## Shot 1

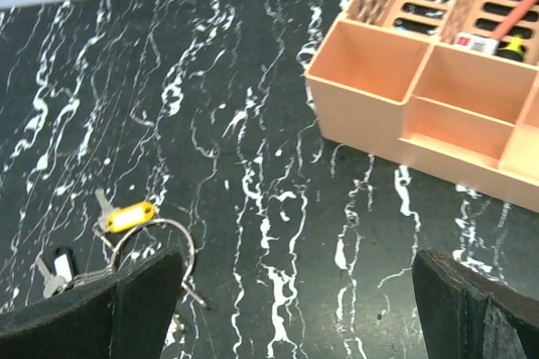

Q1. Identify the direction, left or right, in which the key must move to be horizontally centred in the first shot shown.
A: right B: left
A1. A

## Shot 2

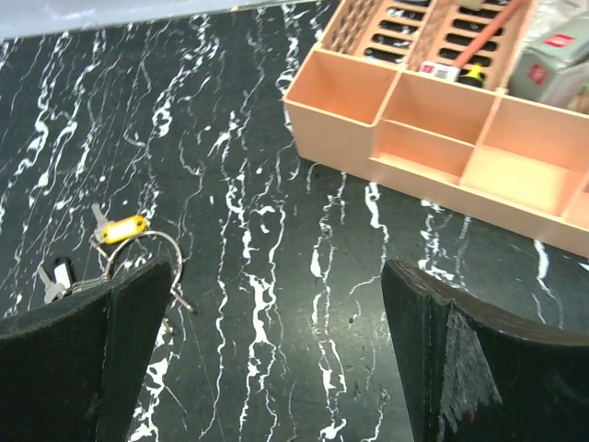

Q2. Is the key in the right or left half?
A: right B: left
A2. B

